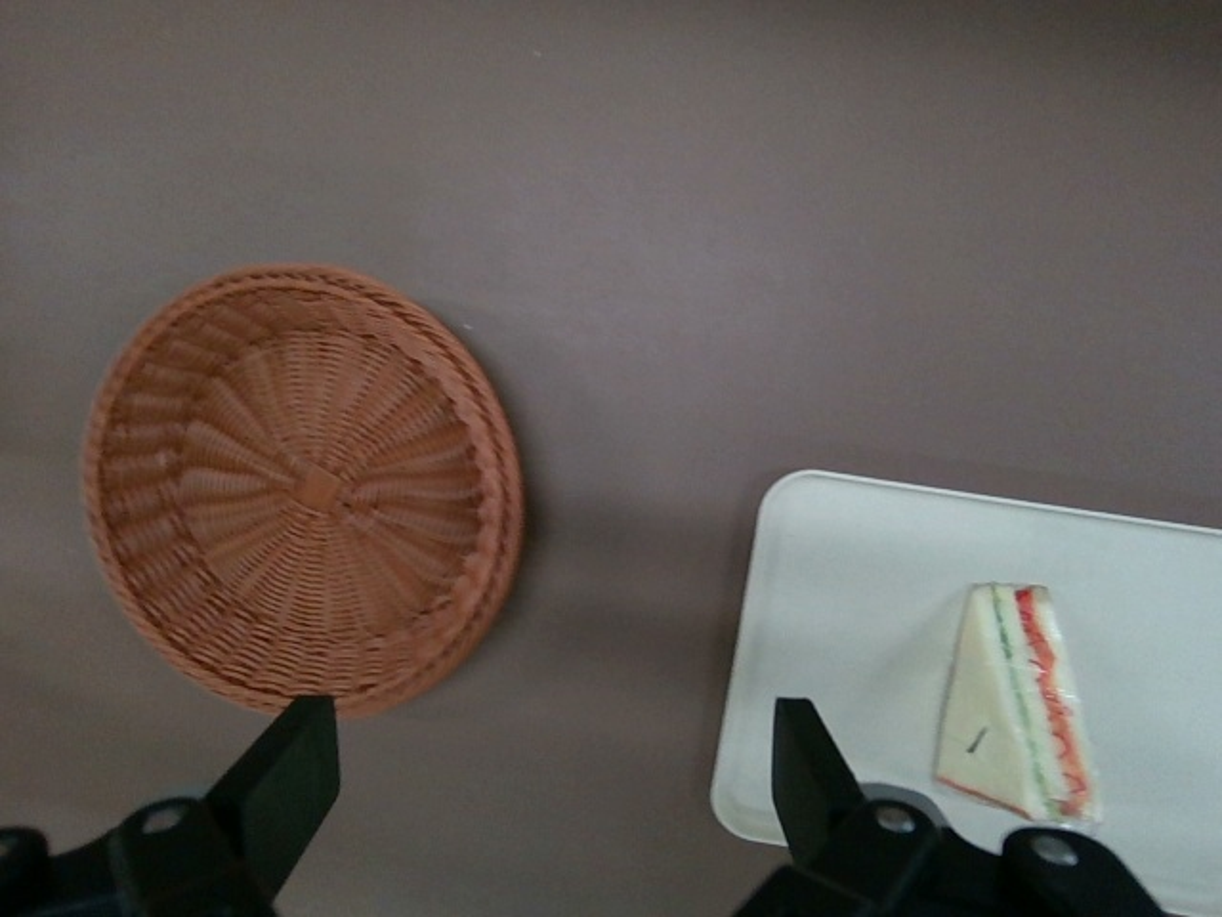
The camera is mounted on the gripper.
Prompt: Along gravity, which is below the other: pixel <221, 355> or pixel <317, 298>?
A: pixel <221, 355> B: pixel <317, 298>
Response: A

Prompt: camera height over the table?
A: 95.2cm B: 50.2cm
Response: B

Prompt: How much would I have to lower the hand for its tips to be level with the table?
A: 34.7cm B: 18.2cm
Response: A

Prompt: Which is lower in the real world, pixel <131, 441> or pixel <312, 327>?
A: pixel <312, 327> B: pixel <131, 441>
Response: A

